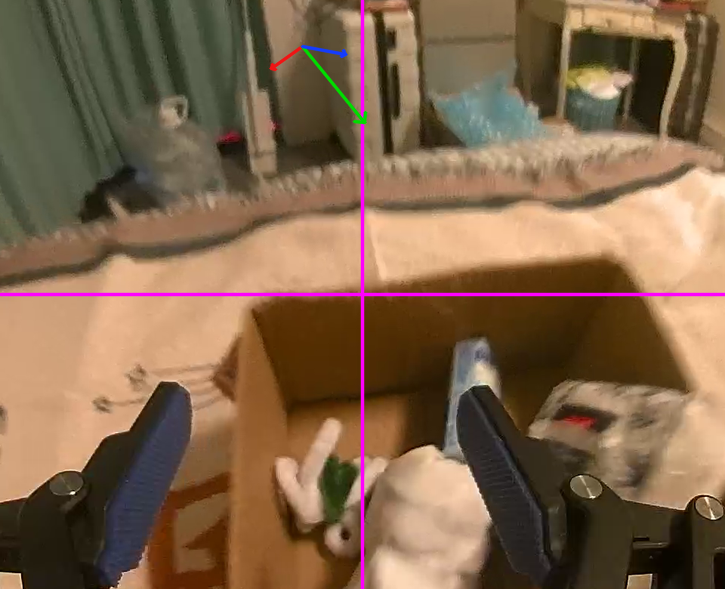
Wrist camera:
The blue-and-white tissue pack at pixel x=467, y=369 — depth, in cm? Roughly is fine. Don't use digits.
Twenty-six centimetres.
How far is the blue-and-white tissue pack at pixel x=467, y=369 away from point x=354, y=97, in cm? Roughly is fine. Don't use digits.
One hundred forty-six centimetres.
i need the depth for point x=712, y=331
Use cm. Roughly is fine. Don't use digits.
Thirty-one centimetres.
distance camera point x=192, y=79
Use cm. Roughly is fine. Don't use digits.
One hundred seventy-two centimetres.
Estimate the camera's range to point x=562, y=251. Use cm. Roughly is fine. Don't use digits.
Thirty-nine centimetres.
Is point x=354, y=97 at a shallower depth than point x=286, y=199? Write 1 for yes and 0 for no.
0
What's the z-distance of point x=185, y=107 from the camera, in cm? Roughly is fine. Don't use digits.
One hundred thirty-six centimetres.
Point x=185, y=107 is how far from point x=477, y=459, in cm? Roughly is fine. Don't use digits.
One hundred fifty-four centimetres.
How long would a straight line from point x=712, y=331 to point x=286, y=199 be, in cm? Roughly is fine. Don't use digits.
Forty-one centimetres.
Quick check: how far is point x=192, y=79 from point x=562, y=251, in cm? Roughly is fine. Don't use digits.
One hundred eighty-one centimetres.
